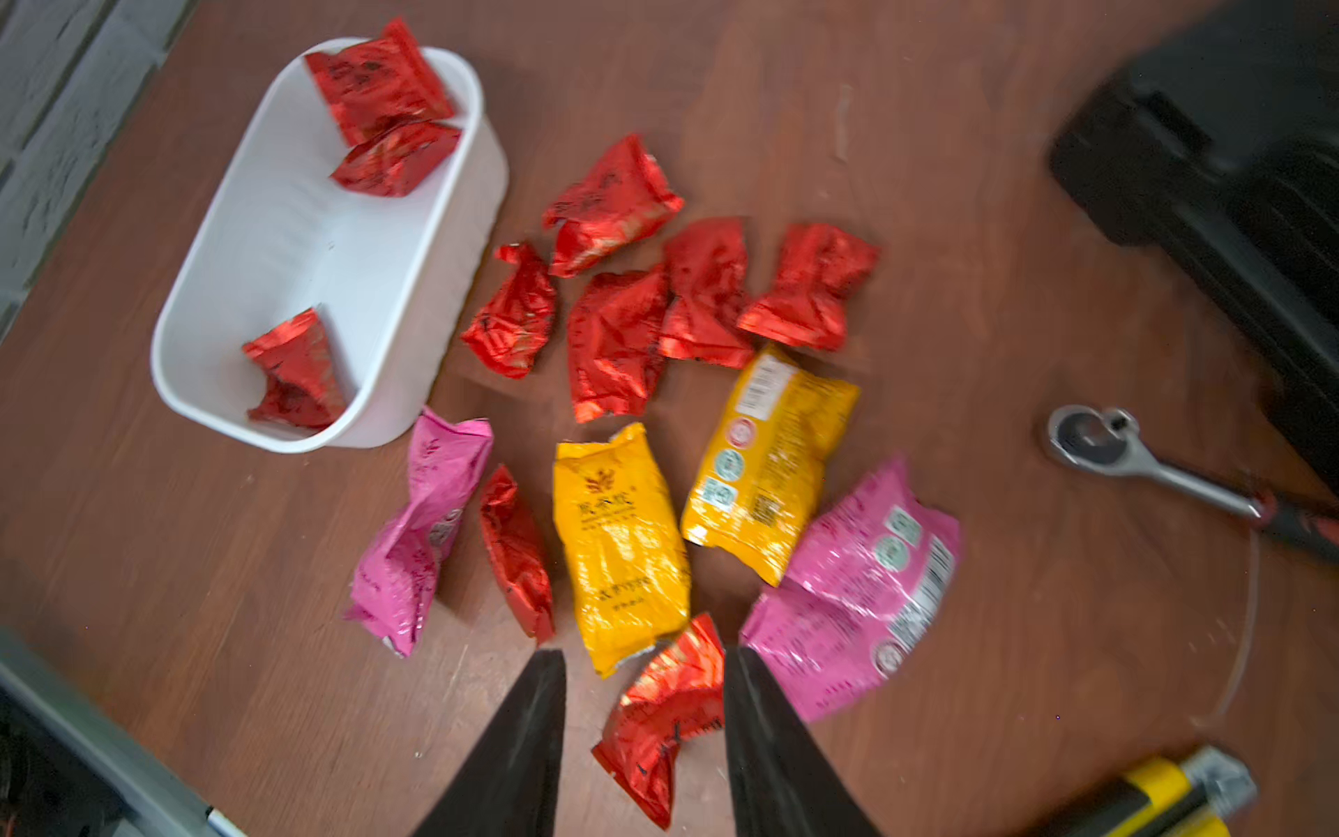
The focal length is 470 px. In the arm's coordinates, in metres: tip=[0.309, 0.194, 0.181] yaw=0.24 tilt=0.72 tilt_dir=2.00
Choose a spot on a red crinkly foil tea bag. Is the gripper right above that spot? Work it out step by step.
Red crinkly foil tea bag: pixel (671, 707)
Spot straight below the gripper: (702, 591)
Gap right in the picture ≈ -0.013 m
Gap up in the picture ≈ -0.046 m
Picture right, in the arm's axes = (cos(yaw), sin(yaw)) = (cos(0.24), sin(0.24)) = (0.971, 0.238)
Picture up, in the arm's axes = (-sin(yaw), cos(yaw)) = (-0.238, 0.971)
Move = gap right × picture right + gap up × picture up = -0.013 × (0.971, 0.238) + (-0.046) × (-0.238, 0.971) = (-0.002, -0.048) m
Goal = tip + move = (0.309, 0.194) + (-0.002, -0.048) = (0.307, 0.146) m
Length of the move = √((-0.002)² + (-0.048)²) = 0.048 m
Lined up (within 0.02 m)? 0.048 ≥ 0.02, so no
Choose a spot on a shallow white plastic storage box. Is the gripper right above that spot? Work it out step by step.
Shallow white plastic storage box: pixel (295, 245)
Spot straight below the gripper: (702, 591)
Gap right in the picture ≈ -0.291 m
Gap up in the picture ≈ 0.215 m
Picture right, in the arm's axes = (cos(yaw), sin(yaw)) = (cos(0.24), sin(0.24)) = (0.971, 0.238)
Picture up, in the arm's axes = (-sin(yaw), cos(yaw)) = (-0.238, 0.971)
Move = gap right × picture right + gap up × picture up = -0.291 × (0.971, 0.238) + 0.215 × (-0.238, 0.971) = (-0.334, 0.140) m
Goal = tip + move = (0.309, 0.194) + (-0.334, 0.140) = (-0.025, 0.334) m
Length of the move = √((-0.334)² + 0.140²) = 0.362 m
Lined up (within 0.02 m)? 0.362 ≥ 0.02, so no
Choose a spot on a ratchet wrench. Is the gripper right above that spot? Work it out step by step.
Ratchet wrench: pixel (1095, 440)
Spot straight below the gripper: (702, 591)
Gap right in the picture ≈ 0.186 m
Gap up in the picture ≈ 0.070 m
Picture right, in the arm's axes = (cos(yaw), sin(yaw)) = (cos(0.24), sin(0.24)) = (0.971, 0.238)
Picture up, in the arm's axes = (-sin(yaw), cos(yaw)) = (-0.238, 0.971)
Move = gap right × picture right + gap up × picture up = 0.186 × (0.971, 0.238) + 0.070 × (-0.238, 0.971) = (0.164, 0.112) m
Goal = tip + move = (0.309, 0.194) + (0.164, 0.112) = (0.473, 0.306) m
Length of the move = √(0.164² + 0.112²) = 0.199 m
Lined up (within 0.02 m)? 0.199 ≥ 0.02, so no
